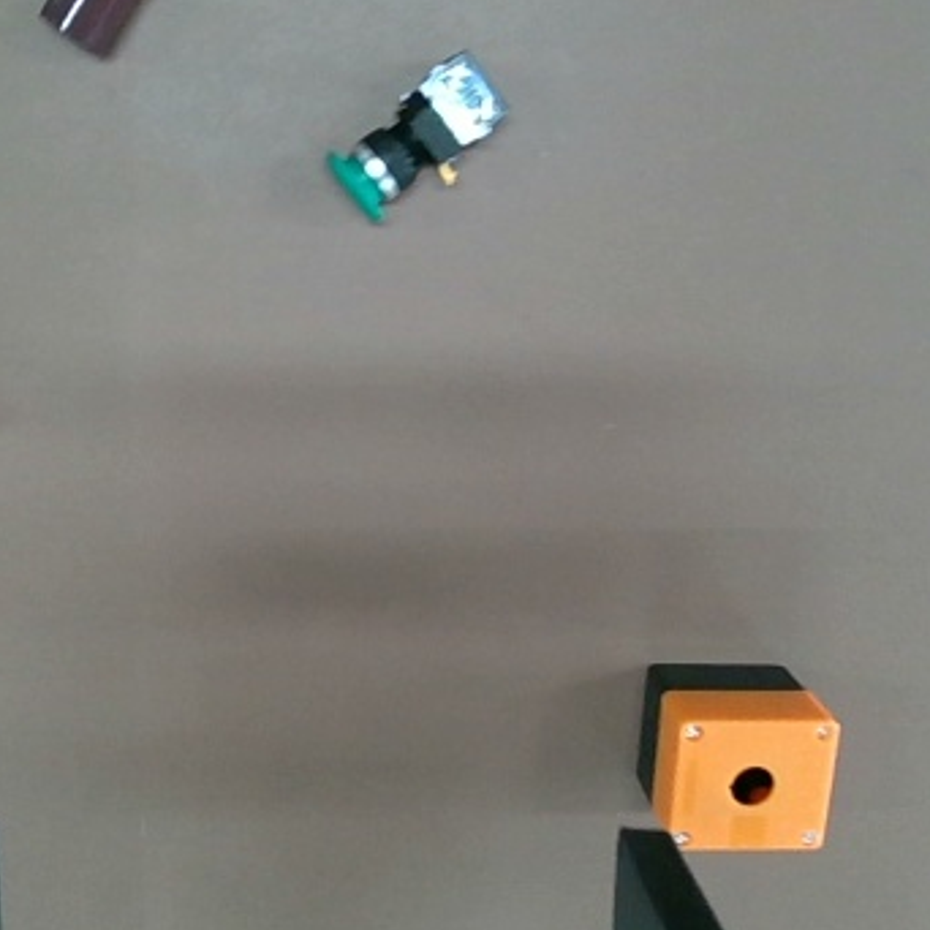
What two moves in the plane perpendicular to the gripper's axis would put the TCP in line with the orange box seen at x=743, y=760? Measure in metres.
right: 0.187 m, down: 0.121 m
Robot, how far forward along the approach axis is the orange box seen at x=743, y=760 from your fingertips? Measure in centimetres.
32.8 cm
